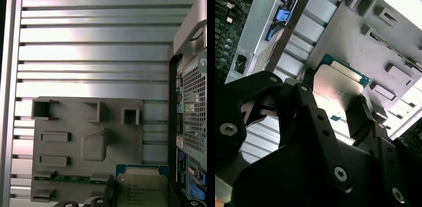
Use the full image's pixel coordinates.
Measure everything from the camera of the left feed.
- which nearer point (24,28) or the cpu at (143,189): The cpu at (143,189)
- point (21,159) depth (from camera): 37.7 centimetres
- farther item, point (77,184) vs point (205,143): Point (77,184)
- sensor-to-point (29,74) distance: 38.6 centimetres
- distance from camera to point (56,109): 36.6 centimetres
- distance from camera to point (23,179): 37.3 centimetres
